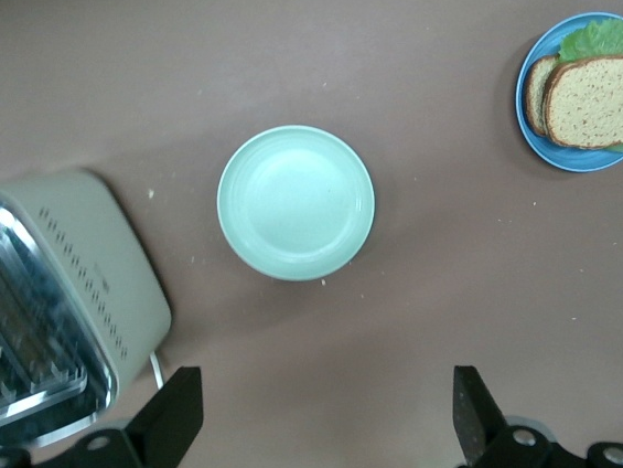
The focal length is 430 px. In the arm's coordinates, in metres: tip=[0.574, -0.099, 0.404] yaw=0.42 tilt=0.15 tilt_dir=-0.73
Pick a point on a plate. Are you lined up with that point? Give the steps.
Plate: pixel (294, 189)
Spot straight below the gripper: (328, 190)
Error right in the picture ≈ -0.043 m
Error up in the picture ≈ 0.004 m
Picture right, in the arm's axes = (cos(yaw), sin(yaw)) = (cos(0.42), sin(0.42)) = (0.913, 0.408)
Picture up, in the arm's axes = (-sin(yaw), cos(yaw)) = (-0.408, 0.913)
Move = error right * picture right + error up * picture up = -0.043 * (0.913, 0.408) + 0.004 * (-0.408, 0.913) = (-0.041, -0.014) m
Target = tip + move = (0.574, -0.099) + (-0.041, -0.014) = (0.533, -0.113) m
Distance to move = sqrt((-0.041)^2 + (-0.014)^2) = 0.043 m
Lined up (within 0.02 m)? 0.043 >= 0.02, so no
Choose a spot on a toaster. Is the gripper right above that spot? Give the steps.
Toaster: pixel (86, 316)
Spot straight below the gripper: (328, 190)
Error right in the picture ≈ -0.232 m
Error up in the picture ≈ -0.083 m
Picture right, in the arm's axes = (cos(yaw), sin(yaw)) = (cos(0.42), sin(0.42)) = (0.913, 0.408)
Picture up, in the arm's axes = (-sin(yaw), cos(yaw)) = (-0.408, 0.913)
Move = error right * picture right + error up * picture up = -0.232 * (0.913, 0.408) + (-0.083) * (-0.408, 0.913) = (-0.178, -0.170) m
Target = tip + move = (0.574, -0.099) + (-0.178, -0.170) = (0.396, -0.269) m
Distance to move = sqrt((-0.178)^2 + (-0.170)^2) = 0.246 m
Lined up (within 0.02 m)? 0.246 >= 0.02, so no
